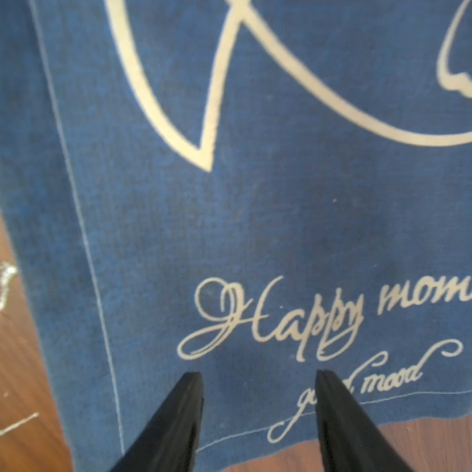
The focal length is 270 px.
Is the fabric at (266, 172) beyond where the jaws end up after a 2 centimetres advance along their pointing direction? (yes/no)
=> yes
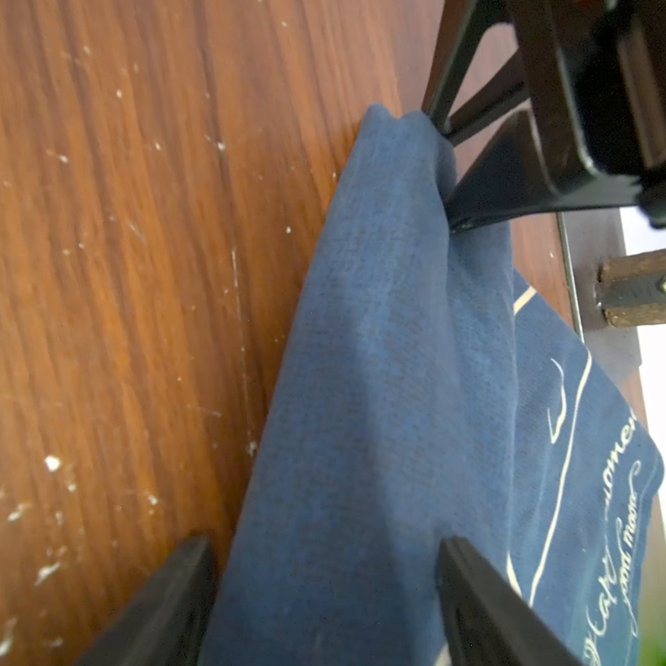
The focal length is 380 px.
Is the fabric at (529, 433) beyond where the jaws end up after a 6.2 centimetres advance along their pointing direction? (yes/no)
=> yes
